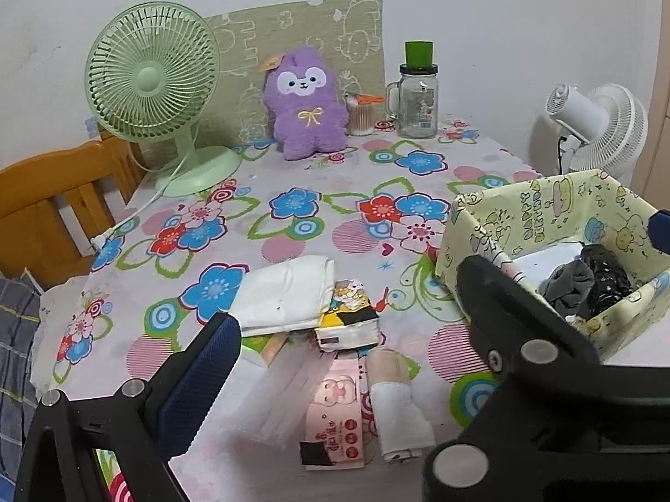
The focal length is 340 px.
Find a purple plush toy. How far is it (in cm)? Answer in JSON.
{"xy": [307, 105], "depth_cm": 57.5}
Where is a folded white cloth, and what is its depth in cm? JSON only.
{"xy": [288, 288], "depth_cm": 26.2}
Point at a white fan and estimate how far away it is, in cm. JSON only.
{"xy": [599, 124], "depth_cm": 71.5}
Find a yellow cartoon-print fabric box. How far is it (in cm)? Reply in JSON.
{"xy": [554, 213], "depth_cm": 32.1}
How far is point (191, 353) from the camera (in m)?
0.082
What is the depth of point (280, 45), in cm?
60.8
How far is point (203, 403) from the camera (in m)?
0.079
